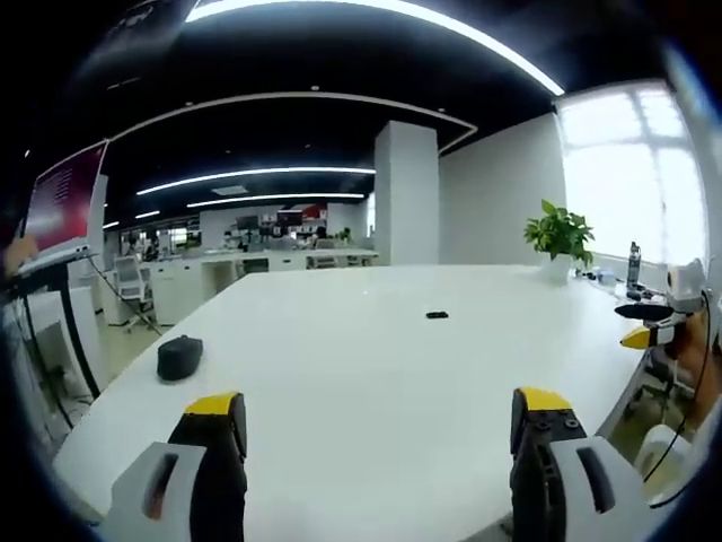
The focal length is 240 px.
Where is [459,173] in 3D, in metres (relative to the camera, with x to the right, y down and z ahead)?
(1.405, -1.759, 3.323)

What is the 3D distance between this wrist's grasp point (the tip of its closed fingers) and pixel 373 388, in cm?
10.9

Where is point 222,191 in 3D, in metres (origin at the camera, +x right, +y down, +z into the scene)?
(-3.361, -2.103, 4.364)

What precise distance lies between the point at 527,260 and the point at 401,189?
1915mm

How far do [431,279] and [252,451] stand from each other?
771 millimetres

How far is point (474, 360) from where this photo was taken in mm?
266

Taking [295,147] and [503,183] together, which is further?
[295,147]

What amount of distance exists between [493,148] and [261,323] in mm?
3477

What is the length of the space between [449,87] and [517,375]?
2.98m

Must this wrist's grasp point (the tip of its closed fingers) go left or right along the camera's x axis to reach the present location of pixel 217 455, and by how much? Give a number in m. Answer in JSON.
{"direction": "left", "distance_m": 0.049}

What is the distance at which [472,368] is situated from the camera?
249 millimetres

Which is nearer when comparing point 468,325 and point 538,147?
point 468,325

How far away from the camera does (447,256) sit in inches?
150.88

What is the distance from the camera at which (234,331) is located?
336 mm

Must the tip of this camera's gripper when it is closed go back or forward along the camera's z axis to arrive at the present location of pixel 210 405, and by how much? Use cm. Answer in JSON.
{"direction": "back", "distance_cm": 4.8}

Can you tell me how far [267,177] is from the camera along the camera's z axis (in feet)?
14.49

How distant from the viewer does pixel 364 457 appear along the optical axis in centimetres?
13.3

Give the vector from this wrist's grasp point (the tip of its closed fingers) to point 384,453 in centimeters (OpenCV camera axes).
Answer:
(1.2, 6.8, 1.4)

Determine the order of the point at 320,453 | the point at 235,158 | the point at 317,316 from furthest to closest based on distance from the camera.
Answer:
the point at 235,158 → the point at 317,316 → the point at 320,453

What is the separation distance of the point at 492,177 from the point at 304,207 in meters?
4.04

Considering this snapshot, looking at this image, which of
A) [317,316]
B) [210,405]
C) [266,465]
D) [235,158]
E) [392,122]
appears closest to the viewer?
[210,405]

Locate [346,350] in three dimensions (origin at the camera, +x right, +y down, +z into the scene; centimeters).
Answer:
(-3.1, 8.6, 30.1)

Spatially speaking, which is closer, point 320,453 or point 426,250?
point 320,453

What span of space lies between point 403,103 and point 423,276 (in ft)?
8.70

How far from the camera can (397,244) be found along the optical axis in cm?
329.4

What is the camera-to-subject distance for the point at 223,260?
90.62 inches

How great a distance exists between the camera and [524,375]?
220 millimetres
